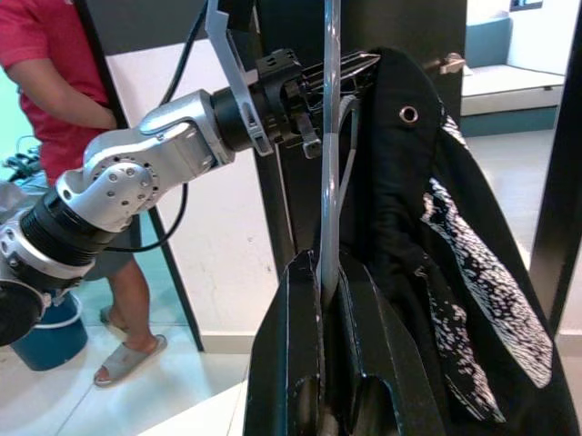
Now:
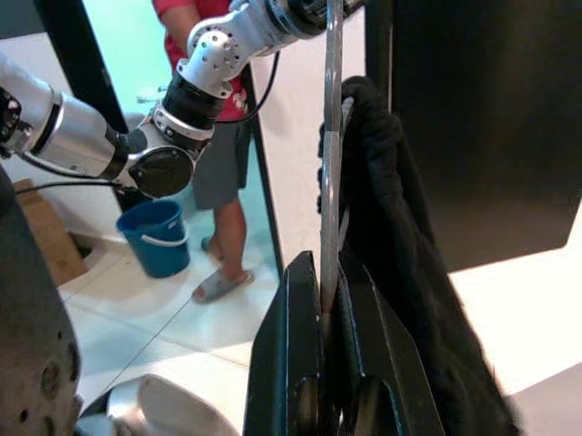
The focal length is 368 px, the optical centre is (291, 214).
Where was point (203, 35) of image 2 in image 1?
moved
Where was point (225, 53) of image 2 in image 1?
moved
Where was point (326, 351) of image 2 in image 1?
on the gripper
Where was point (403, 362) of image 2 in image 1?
on the gripper
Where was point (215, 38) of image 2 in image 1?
moved
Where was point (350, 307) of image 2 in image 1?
on the gripper
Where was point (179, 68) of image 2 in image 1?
moved
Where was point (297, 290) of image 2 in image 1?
on the gripper
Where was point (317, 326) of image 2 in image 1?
on the gripper
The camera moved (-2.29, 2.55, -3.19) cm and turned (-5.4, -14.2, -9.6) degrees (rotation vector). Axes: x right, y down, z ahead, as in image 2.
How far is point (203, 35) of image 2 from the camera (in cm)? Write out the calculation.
Same point in image 1: it moved, so can't triangulate
Depth ≈ 34.2 cm
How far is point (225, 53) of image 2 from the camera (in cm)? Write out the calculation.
Same point in image 1: it moved, so can't triangulate
Depth ≈ 34.9 cm
